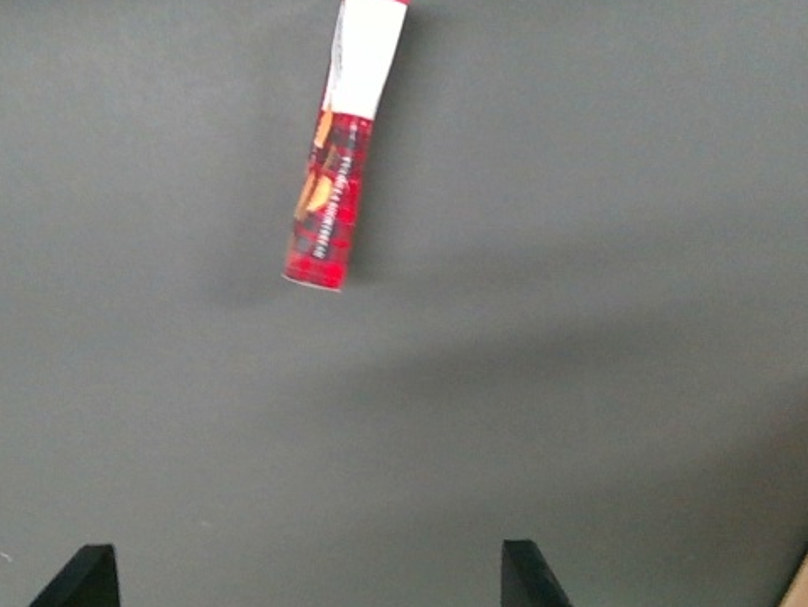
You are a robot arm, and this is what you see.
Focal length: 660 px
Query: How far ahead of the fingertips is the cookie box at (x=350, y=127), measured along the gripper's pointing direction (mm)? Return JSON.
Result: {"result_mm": 293}
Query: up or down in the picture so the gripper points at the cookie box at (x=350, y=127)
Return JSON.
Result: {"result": "up"}
